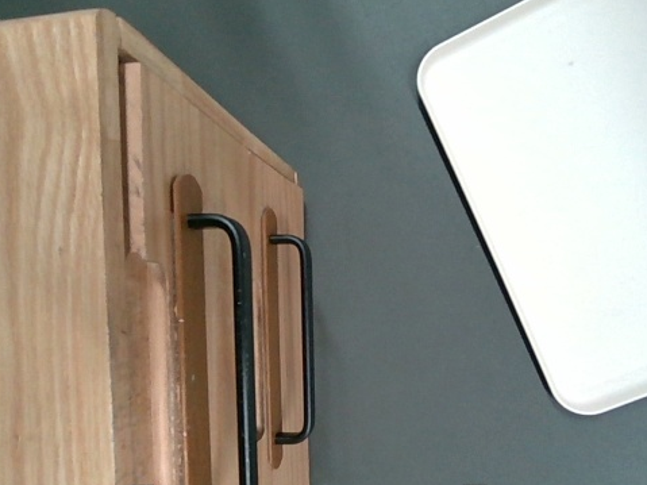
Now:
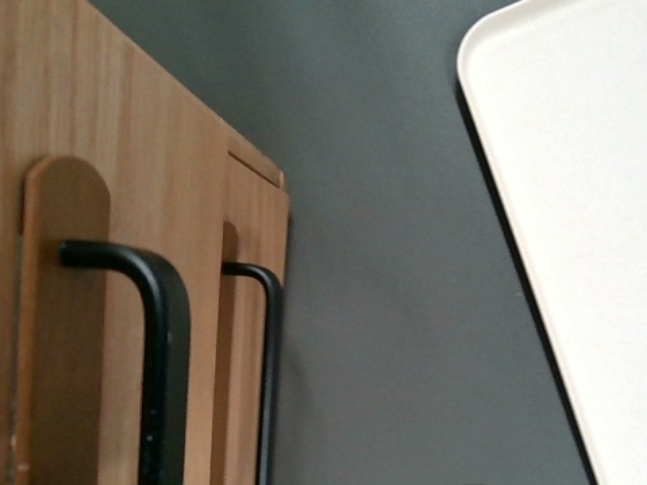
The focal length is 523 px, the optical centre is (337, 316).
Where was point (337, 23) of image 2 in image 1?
[326, 58]
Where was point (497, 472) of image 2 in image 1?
[473, 378]
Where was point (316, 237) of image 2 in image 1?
[325, 218]
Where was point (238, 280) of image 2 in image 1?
[279, 247]
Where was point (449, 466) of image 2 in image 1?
[437, 378]
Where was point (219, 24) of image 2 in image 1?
[238, 66]
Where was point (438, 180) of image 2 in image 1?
[411, 168]
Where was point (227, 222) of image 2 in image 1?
[268, 208]
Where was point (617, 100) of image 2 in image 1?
[534, 99]
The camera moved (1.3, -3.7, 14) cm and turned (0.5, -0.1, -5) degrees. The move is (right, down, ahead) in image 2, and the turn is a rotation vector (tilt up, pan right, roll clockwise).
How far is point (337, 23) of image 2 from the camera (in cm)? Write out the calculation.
Same point in image 1: (326, 58)
Lens distortion: small
With the camera's turn undone = (326, 58) rotated by (-0.5, 0.1, 5) degrees = (349, 64)
Disparity in y = 64 - 23 = 41 px
Pixels from centre = 64 - 316 = -252 px
Depth = (focal length × move down - pixels from centre × move ahead) / disparity = (523 × (-3.7) - (-252) × 14) / 41 = (-1935.1 - (-3528)) / 41 = 1592.9 / 41 = 38.9 cm
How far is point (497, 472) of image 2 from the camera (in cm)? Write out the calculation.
Same point in image 1: (473, 378)
Lens distortion: small
With the camera's turn undone = (473, 378) rotated by (-0.5, 0.1, 5) degrees = (468, 394)
Disparity in y = 394 - 472 = -78 px
Pixels from centre = 394 - 316 = 78 px
Depth = (focal length × move down - pixels from centre × move ahead) / disparity = (523 × (-3.7) - 78 × 14) / (-78) = (-1935.1 - 1092) / (-78) = -3027.1 / (-78) = 38.8 cm
